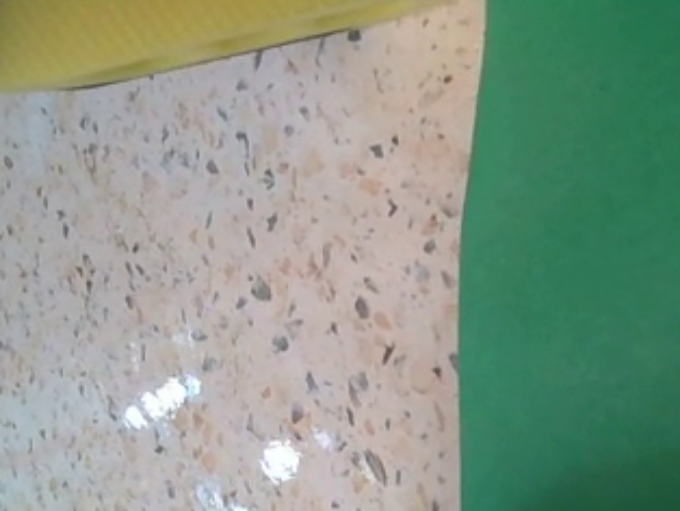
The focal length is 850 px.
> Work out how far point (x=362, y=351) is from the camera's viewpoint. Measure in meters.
0.105 metres
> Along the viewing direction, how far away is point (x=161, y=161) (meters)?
0.139 metres
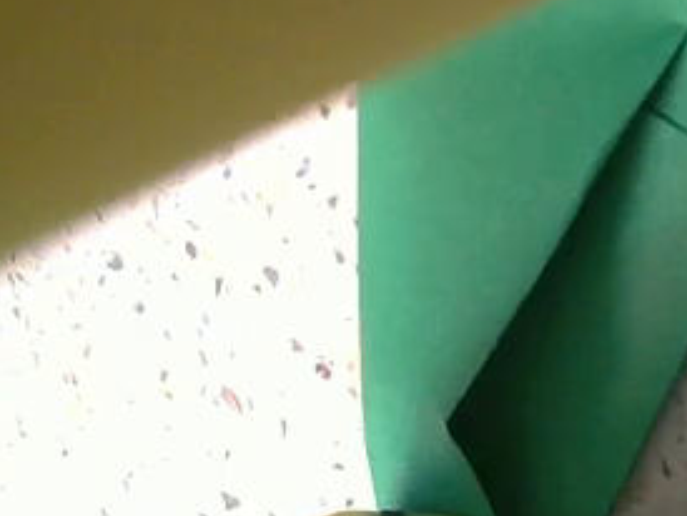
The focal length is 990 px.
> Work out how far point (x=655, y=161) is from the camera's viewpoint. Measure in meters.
0.072 metres
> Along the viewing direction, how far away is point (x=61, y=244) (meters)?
0.155 metres
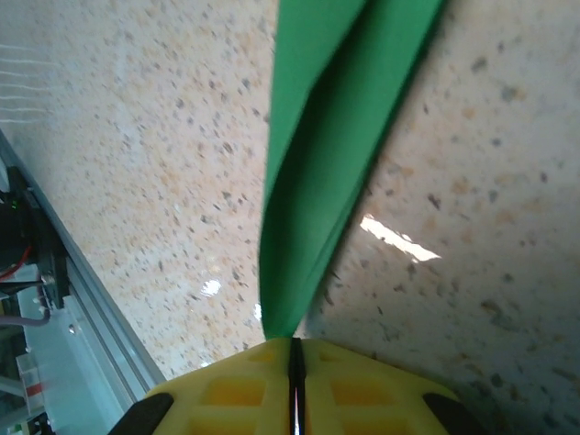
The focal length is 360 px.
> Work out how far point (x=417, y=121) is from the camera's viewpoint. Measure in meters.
0.064 metres
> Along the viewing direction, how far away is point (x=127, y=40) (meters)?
0.144 metres
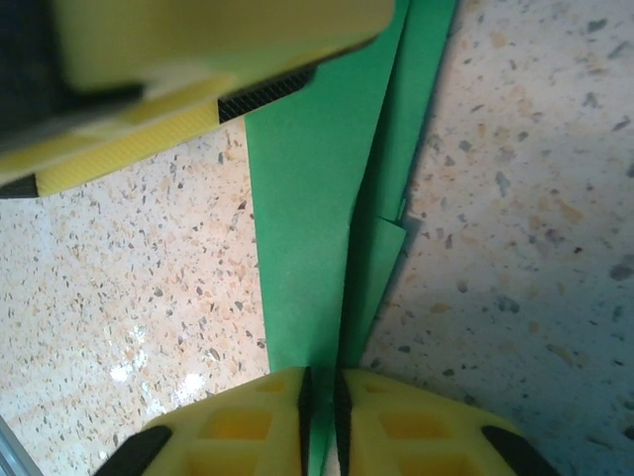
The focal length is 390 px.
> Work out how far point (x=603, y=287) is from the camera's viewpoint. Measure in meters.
0.065 metres
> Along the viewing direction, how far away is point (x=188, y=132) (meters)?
0.082 metres
